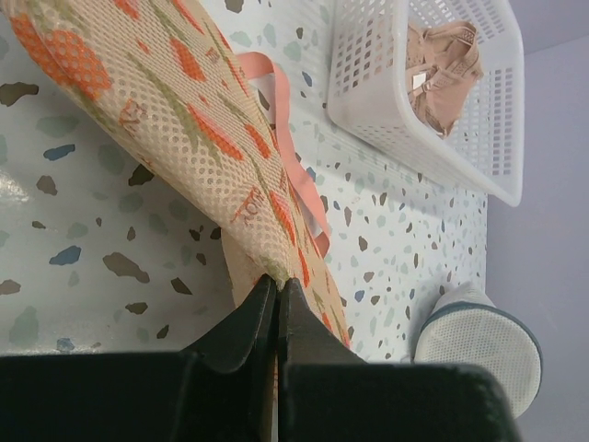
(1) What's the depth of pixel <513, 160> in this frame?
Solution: 50.2cm or so.
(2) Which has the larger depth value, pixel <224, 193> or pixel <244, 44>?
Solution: Pixel <244, 44> is deeper.
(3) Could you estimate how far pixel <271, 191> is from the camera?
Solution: Depth: 16.4cm.
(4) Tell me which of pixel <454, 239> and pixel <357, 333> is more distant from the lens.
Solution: Pixel <454, 239> is the more distant one.
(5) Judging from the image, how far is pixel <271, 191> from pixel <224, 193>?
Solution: roughly 3.2cm
